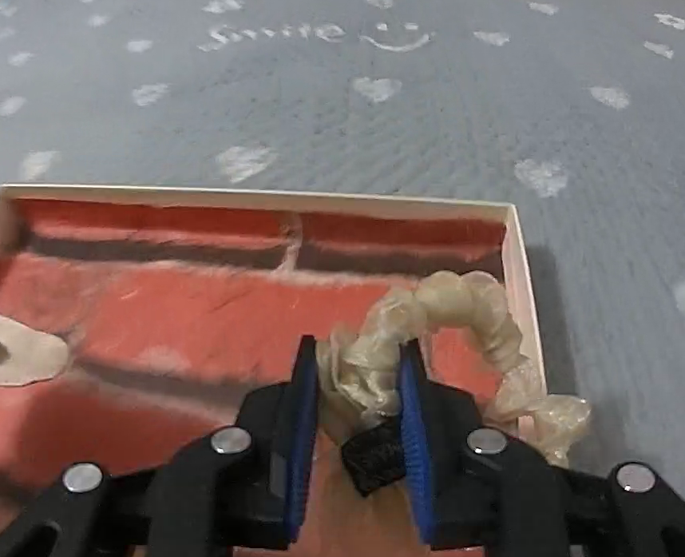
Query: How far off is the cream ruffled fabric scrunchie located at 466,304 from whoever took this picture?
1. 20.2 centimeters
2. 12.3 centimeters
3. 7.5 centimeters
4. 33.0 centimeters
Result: 2
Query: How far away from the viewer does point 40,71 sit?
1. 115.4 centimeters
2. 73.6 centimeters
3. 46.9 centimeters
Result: 3
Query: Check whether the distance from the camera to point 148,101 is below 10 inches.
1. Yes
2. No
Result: 2
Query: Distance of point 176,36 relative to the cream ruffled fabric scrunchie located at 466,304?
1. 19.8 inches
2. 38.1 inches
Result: 1
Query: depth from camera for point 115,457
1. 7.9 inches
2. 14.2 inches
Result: 1
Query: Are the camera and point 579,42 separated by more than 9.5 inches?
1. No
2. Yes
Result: 2
